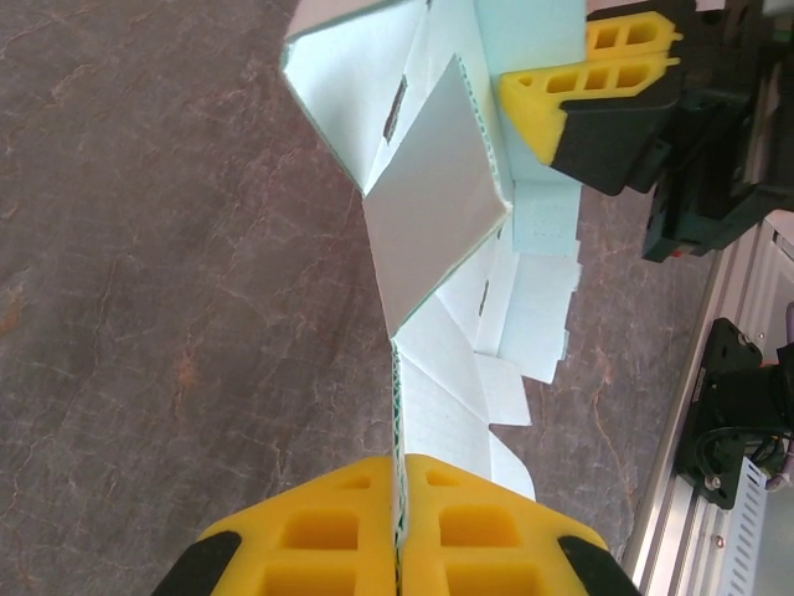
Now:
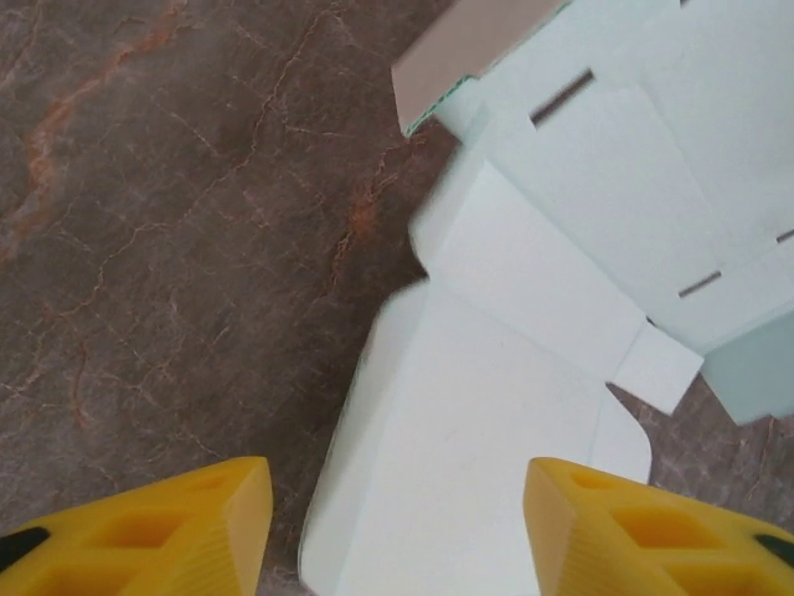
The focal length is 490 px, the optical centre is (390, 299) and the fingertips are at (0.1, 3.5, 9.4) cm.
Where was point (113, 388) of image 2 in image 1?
[45, 553]
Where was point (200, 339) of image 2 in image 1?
[97, 498]
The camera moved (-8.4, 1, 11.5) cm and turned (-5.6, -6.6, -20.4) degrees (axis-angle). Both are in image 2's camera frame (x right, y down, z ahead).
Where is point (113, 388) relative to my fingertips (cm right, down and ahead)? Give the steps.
Same point in image 1: (45, 553)
Lens distortion: small, but the shift is too small to rely on once the turn is undone
Estimated depth ≈ 16.5 cm
Right of the camera = (x − centre x) × depth ÷ focal length = (113 − 390) × 16.5 ÷ 490 = -9.3 cm
Down from the camera = (y − centre y) × depth ÷ focal length = (388 − 299) × 16.5 ÷ 490 = 3.0 cm
From the fingertips = (right, down, depth) − fingertips = (-9.3, 3.0, 16.5) − (0.1, 3.5, 9.4) = (-9.4, -0.5, 7.1) cm
Between the fingers? no
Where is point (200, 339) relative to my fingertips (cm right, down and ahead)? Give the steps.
Same point in image 1: (97, 498)
Lens distortion: too large to triangulate
Estimated depth ≈ 17.7 cm
Right of the camera = (x − centre x) × depth ÷ focal length = (200 − 390) × 17.7 ÷ 490 = -6.9 cm
Down from the camera = (y − centre y) × depth ÷ focal length = (339 − 299) × 17.7 ÷ 490 = 1.4 cm
From the fingertips = (right, down, depth) − fingertips = (-6.9, 1.4, 17.7) − (0.1, 3.5, 9.4) = (-7.0, -2.1, 8.3) cm
Between the fingers? no
